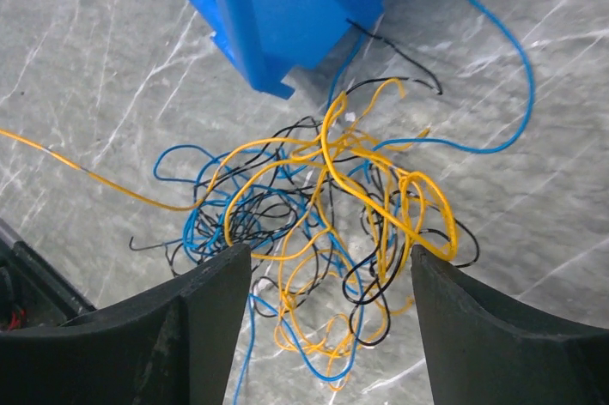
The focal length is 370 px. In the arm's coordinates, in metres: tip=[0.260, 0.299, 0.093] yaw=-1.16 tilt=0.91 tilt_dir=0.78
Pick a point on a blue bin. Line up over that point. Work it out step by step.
Blue bin: at (277, 34)
Spot straight below the gripper: (386, 232)
Error right in the picture ≈ -0.034 m
Error up in the picture ≈ 0.097 m
Picture right, in the arm's axes = (cos(yaw), sin(yaw)) = (cos(-1.16), sin(-1.16)) = (0.399, -0.917)
Picture up, in the arm's axes = (-sin(yaw), cos(yaw)) = (0.917, 0.399)
Move = error right * picture right + error up * picture up = -0.034 * (0.399, -0.917) + 0.097 * (0.917, 0.399) = (0.075, 0.070) m
Target = tip + move = (0.260, 0.299) + (0.075, 0.070) = (0.335, 0.369) m
Length of the move = sqrt(0.075^2 + 0.070^2) = 0.103 m
Already lined up (within 0.02 m)? 0.103 >= 0.02, so no
